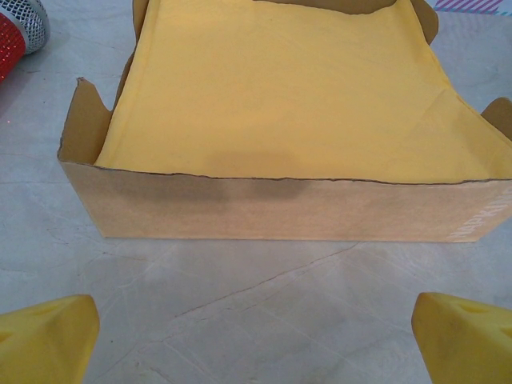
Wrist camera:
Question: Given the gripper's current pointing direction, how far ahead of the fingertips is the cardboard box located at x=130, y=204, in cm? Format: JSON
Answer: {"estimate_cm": 4.7}

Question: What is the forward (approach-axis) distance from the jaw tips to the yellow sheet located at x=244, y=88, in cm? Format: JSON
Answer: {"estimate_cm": 13.5}

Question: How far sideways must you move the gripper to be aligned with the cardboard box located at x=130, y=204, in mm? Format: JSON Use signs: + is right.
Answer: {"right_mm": -51}

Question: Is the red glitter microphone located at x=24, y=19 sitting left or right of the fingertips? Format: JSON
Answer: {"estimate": "left"}

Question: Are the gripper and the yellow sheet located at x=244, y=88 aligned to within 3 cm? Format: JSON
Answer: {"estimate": false}

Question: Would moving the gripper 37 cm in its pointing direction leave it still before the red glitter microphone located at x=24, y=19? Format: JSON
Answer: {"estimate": false}

